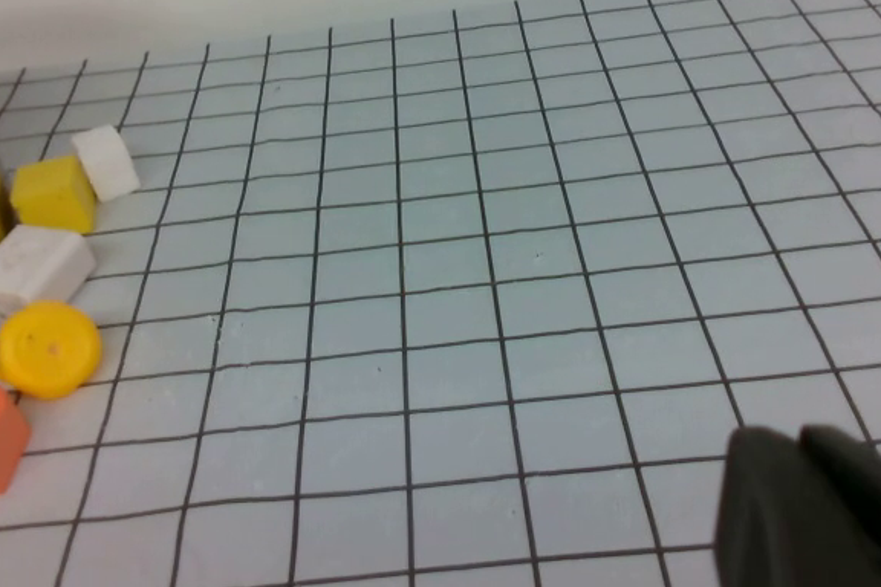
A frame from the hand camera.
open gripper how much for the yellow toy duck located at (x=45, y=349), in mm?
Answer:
47 mm.
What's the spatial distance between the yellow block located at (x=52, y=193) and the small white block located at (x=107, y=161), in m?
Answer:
0.044 m.
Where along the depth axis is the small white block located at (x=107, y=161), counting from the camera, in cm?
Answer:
57.2 cm.
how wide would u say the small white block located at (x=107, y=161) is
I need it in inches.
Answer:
1.1 in.
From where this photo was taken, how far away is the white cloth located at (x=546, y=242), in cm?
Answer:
51.0 cm.
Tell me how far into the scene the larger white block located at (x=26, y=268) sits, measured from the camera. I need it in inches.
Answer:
19.6 in.
